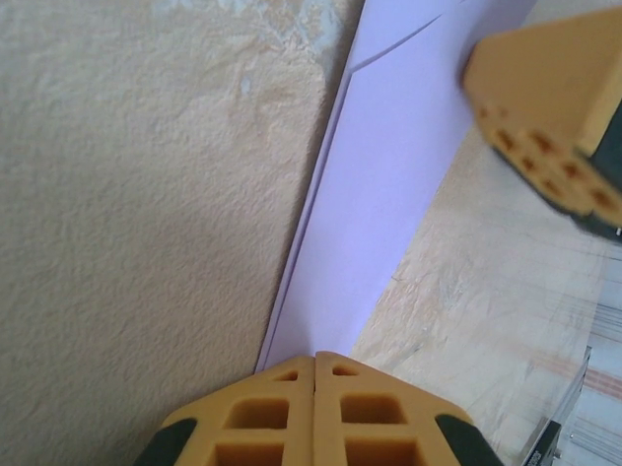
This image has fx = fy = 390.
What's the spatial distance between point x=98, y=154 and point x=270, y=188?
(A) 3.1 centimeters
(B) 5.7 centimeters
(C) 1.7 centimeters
(A)
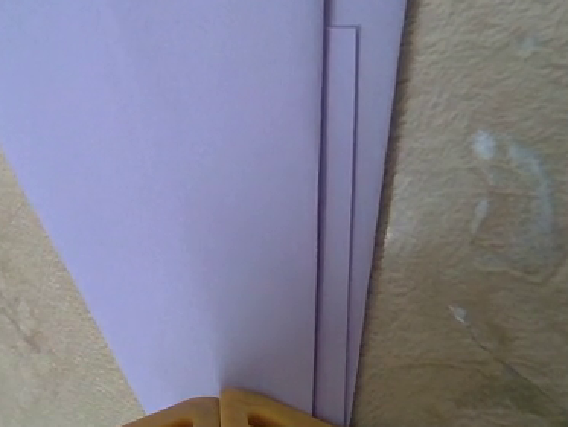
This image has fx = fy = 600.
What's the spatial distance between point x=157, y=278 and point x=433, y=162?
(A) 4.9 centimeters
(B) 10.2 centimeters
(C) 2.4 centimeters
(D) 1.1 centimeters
(A)
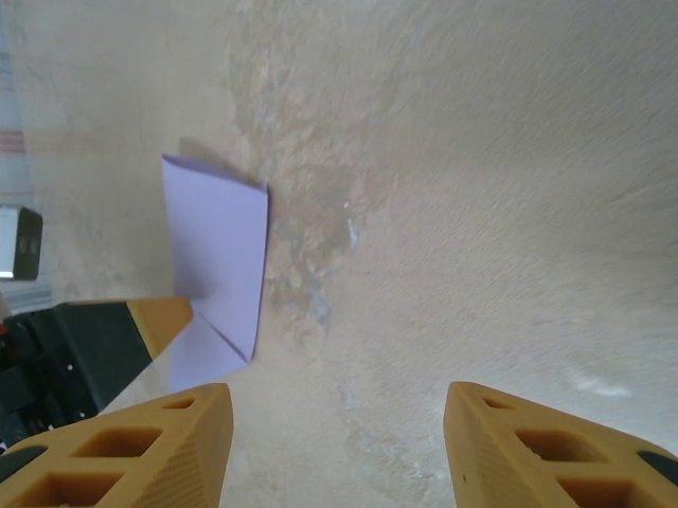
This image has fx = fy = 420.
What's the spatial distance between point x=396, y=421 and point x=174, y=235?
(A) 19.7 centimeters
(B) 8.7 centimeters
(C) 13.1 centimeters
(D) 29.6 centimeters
(A)
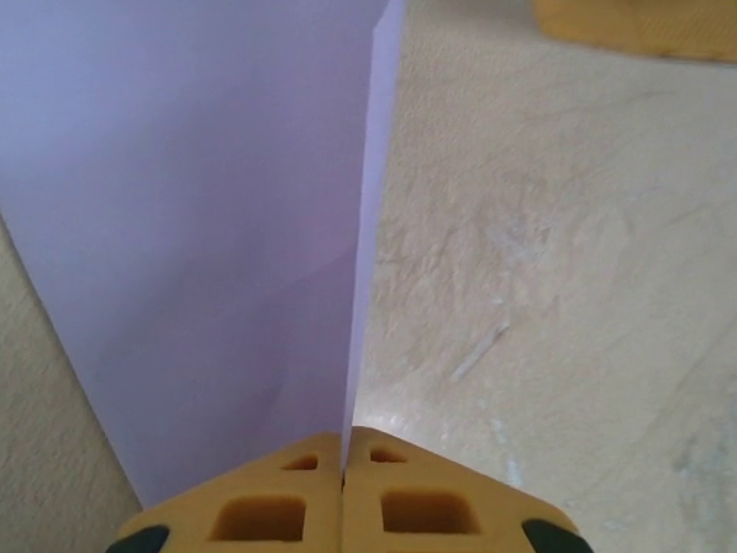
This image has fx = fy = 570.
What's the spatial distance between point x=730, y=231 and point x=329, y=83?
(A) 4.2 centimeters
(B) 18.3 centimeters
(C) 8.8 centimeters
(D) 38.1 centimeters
(B)
